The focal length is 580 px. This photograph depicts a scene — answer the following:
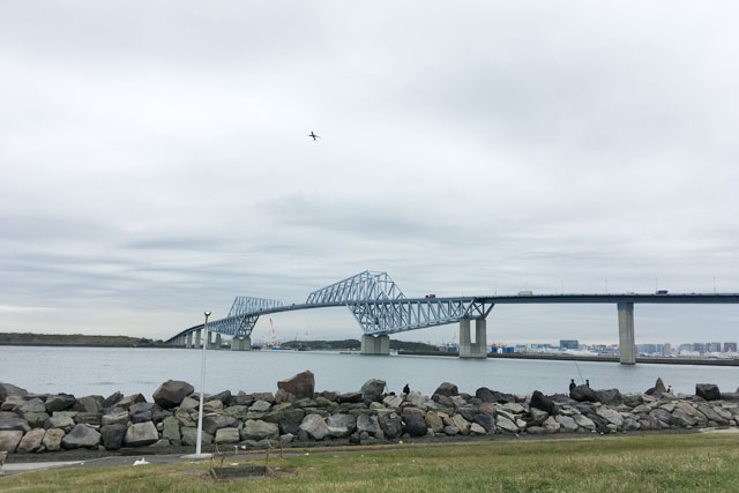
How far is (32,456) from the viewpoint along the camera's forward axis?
1767 cm

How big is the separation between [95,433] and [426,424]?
11782 mm

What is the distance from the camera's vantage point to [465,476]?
1051cm

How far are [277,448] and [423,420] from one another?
5988 millimetres

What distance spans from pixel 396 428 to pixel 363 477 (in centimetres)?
1090

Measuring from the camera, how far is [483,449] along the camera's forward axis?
15.9 meters

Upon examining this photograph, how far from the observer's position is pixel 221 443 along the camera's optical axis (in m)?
19.7

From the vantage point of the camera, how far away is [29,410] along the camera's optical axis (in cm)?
2152

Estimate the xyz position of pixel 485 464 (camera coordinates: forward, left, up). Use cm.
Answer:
(1223, -244, -458)

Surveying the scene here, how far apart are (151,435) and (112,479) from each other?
8.83 m

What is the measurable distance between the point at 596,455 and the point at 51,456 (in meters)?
15.7

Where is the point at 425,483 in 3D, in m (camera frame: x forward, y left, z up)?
(9.95, -0.96, -4.04)

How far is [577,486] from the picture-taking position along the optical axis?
9141 millimetres

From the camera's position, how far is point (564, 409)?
26.3m

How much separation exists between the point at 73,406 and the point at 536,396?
1920 centimetres

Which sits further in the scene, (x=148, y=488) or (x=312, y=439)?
(x=312, y=439)

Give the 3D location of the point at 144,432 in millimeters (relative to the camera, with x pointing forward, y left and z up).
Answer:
(19641, 7570, -6267)

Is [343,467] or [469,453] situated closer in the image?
[343,467]

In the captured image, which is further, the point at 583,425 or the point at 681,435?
the point at 583,425

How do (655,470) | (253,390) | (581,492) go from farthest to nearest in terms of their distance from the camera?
1. (253,390)
2. (655,470)
3. (581,492)

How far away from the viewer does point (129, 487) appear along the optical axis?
1018 cm

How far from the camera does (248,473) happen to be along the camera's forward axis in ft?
37.6

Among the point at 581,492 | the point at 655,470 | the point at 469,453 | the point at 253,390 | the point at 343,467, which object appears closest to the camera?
the point at 581,492
